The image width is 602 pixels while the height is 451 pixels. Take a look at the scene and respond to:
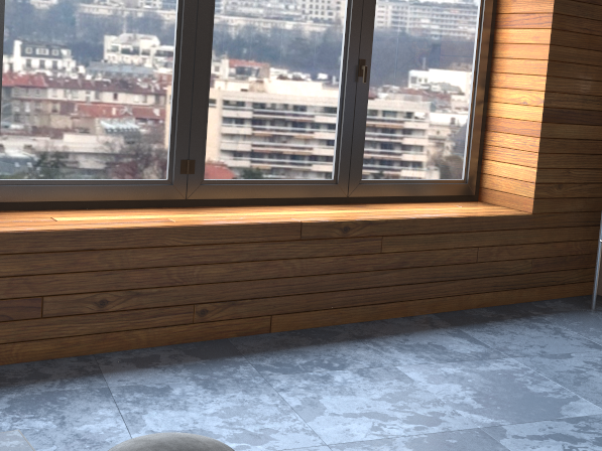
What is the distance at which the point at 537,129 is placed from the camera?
503 centimetres

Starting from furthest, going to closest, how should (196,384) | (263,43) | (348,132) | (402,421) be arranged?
(348,132) → (263,43) → (196,384) → (402,421)

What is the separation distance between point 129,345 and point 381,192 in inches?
70.1

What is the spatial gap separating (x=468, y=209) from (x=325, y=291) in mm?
1140

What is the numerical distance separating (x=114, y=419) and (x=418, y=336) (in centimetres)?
170

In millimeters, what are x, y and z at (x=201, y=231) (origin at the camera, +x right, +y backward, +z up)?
(-434, -3992, -22)

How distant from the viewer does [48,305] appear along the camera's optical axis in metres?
3.70

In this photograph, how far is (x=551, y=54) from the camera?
16.2 feet

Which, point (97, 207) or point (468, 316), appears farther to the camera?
point (468, 316)

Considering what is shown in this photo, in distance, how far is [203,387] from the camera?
352 cm

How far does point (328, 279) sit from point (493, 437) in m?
1.44

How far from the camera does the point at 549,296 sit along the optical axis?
17.4 ft

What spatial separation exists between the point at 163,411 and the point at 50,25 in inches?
70.1

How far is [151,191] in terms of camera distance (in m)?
4.33

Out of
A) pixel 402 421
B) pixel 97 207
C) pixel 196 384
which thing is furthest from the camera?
pixel 97 207

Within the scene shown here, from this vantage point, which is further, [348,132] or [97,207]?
[348,132]

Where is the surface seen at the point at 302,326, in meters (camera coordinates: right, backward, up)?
(0.01, -4.37, -0.49)

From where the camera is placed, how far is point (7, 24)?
3868 mm

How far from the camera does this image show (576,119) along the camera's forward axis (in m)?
5.15

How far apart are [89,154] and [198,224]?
2.04 ft

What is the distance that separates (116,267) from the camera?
12.5 feet

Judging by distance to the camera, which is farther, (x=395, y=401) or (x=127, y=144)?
(x=127, y=144)

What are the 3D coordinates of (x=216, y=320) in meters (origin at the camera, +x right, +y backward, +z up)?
(-0.38, -4.12, -0.43)
